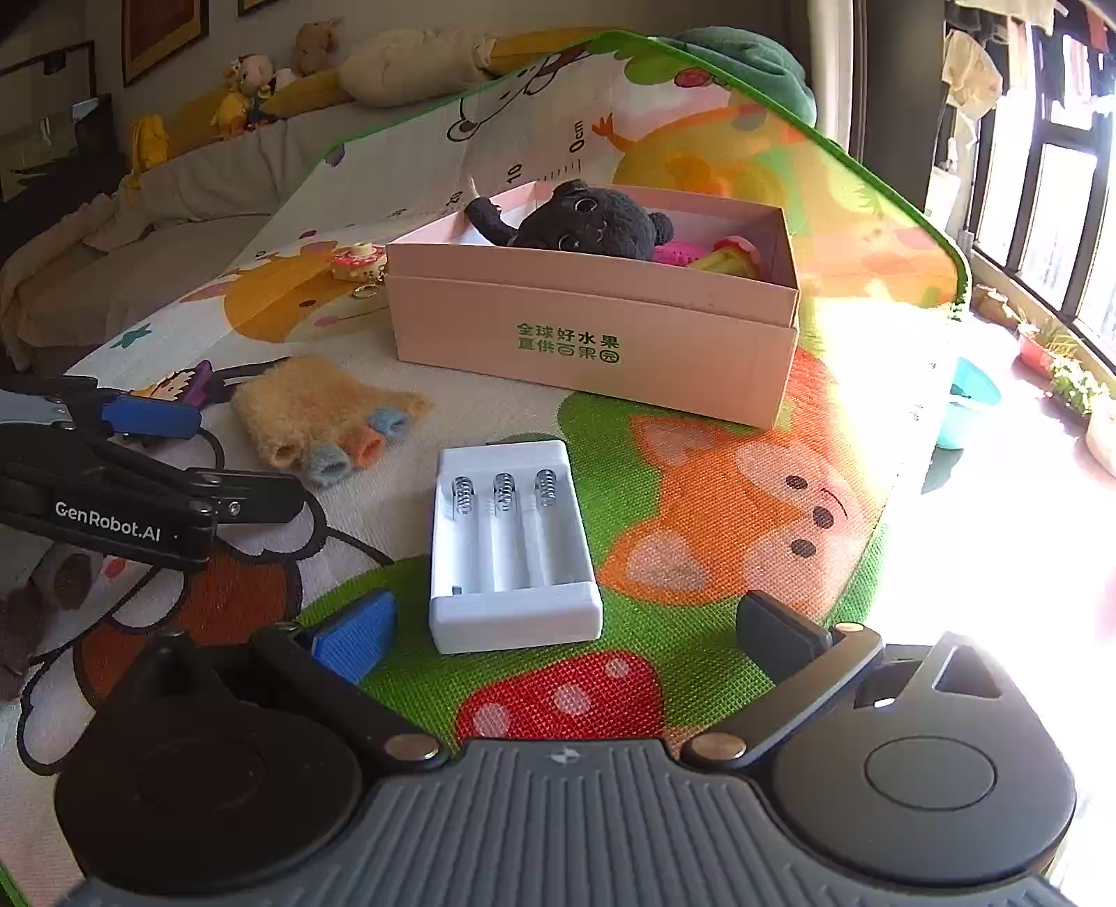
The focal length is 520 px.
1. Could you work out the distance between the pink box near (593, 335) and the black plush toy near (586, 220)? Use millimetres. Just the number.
54
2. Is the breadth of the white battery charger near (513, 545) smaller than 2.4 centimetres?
No.
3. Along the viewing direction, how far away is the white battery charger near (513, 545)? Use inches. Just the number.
6.6
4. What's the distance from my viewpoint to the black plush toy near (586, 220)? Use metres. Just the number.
0.215
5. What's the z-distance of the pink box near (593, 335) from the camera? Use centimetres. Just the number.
22.5
